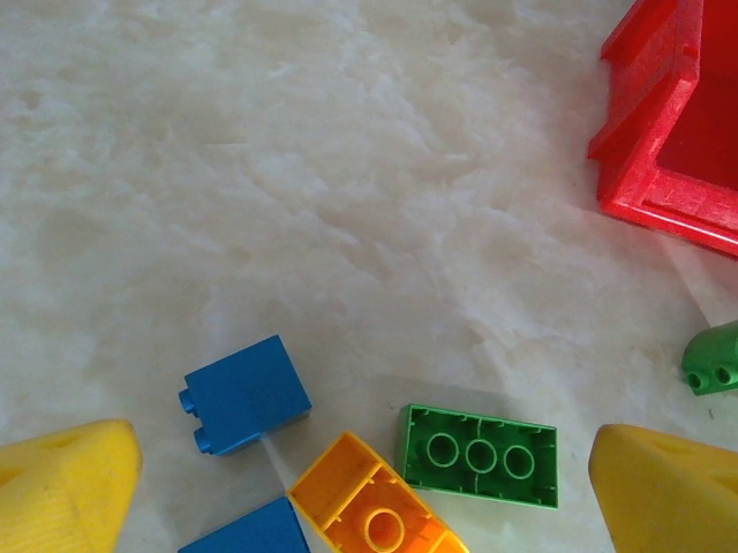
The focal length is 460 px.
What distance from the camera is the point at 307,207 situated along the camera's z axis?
23.9 centimetres

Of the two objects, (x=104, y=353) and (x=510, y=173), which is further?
(x=510, y=173)

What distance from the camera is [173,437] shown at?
18.9 centimetres

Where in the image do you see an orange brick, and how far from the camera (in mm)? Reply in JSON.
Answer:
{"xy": [375, 507], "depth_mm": 153}

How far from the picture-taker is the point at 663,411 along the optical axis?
221 millimetres

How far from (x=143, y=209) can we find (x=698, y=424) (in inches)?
11.64

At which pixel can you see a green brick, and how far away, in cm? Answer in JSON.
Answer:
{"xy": [481, 454], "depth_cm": 18.7}

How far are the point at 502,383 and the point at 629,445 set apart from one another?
13.7 cm

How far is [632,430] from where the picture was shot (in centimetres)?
8.6

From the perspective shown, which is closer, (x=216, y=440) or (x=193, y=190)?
(x=216, y=440)

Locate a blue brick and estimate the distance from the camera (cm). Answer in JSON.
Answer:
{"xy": [245, 394], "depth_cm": 16.9}

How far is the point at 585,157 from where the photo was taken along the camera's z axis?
0.911ft

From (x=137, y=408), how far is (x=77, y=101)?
6.80 inches

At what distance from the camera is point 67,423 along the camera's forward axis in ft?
0.611

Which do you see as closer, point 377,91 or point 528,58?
point 377,91

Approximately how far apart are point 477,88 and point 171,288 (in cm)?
22.0

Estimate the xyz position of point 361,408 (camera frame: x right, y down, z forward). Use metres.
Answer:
(0.000, 0.057, 0.204)

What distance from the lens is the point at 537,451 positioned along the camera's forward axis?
0.618 feet

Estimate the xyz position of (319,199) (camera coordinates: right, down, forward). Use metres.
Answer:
(-0.022, -0.043, 0.242)

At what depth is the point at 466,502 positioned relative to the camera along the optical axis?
194 mm
